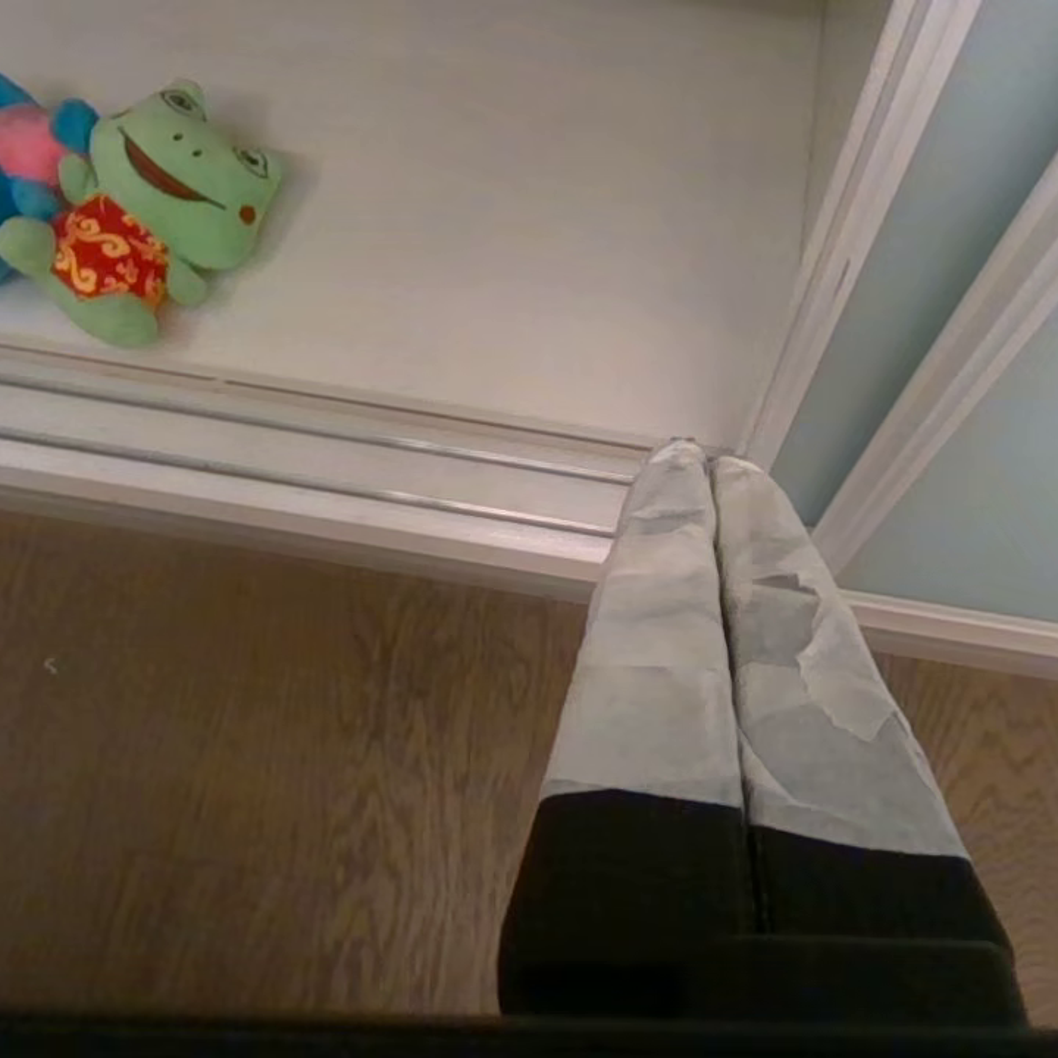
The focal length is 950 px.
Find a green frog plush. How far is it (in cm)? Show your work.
Position in the image: (171, 193)
Opposite edges: (62, 306), (223, 135)
Size in pixels = √((223 - 62)² + (306 - 135)²) = 235 px
Real size ≈ 17.2 cm
Distance = focal length × real size / size in pixels = 950 × 17.2 / 235 = 69.5 cm
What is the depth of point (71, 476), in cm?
70.2
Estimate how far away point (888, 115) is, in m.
0.32
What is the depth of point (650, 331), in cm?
75.4
